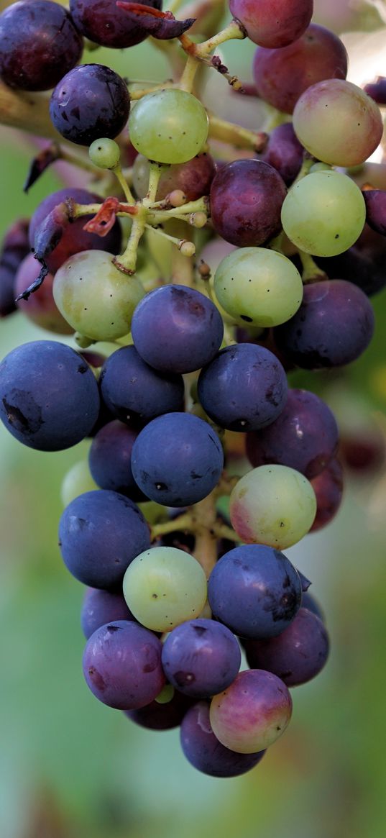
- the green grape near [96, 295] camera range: 16.7 cm
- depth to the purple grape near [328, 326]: 17.5 cm
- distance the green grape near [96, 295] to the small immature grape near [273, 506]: 3.8 cm
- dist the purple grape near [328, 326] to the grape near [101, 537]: 4.6 cm
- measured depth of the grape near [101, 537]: 16.2 cm
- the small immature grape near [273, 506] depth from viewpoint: 16.6 cm
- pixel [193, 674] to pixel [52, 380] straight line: 4.3 cm
